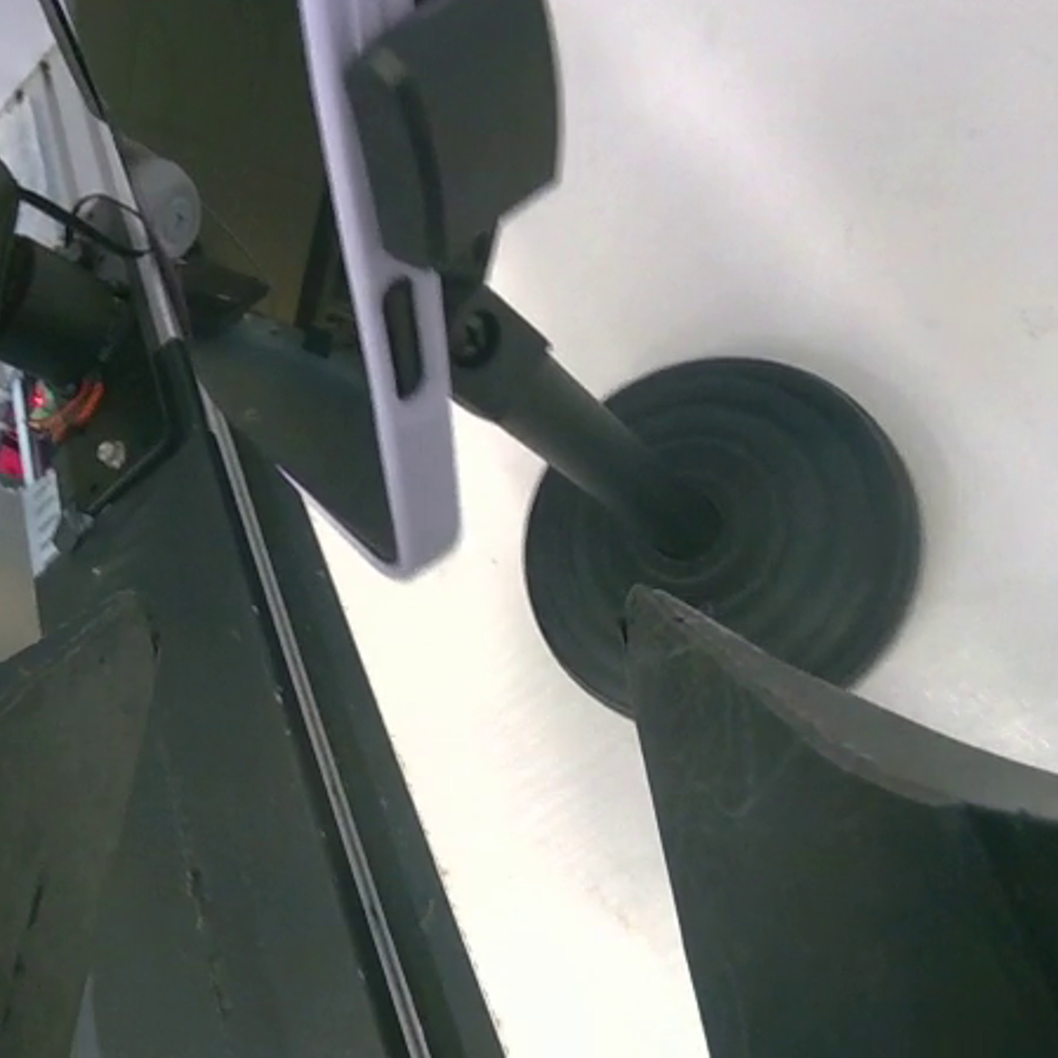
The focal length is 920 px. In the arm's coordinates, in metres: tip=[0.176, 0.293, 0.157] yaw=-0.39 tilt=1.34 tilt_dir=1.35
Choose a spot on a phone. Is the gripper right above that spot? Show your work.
Phone: at (210, 43)
Spot straight below the gripper: (695, 729)
Gap right in the picture ≈ 0.017 m (measured in the arm's xy plane; from this camera angle, the point appears left of the landing spot)
Gap up in the picture ≈ 0.057 m
Picture right, in the arm's axes = (cos(yaw), sin(yaw)) = (cos(-0.39), sin(-0.39)) = (0.925, -0.380)
Picture up, in the arm's axes = (-sin(yaw), cos(yaw)) = (0.380, 0.925)
Move = gap right · picture right + gap up · picture up = 0.017 · (0.925, -0.380) + 0.057 · (0.380, 0.925) = (0.037, 0.046) m
New position = tip + move = (0.176, 0.293) + (0.037, 0.046) = (0.213, 0.339) m
Distance to move = √(0.037² + 0.046²) = 0.059 m
Lined up (within 0.02 m)? 0.059 ≥ 0.02, so no
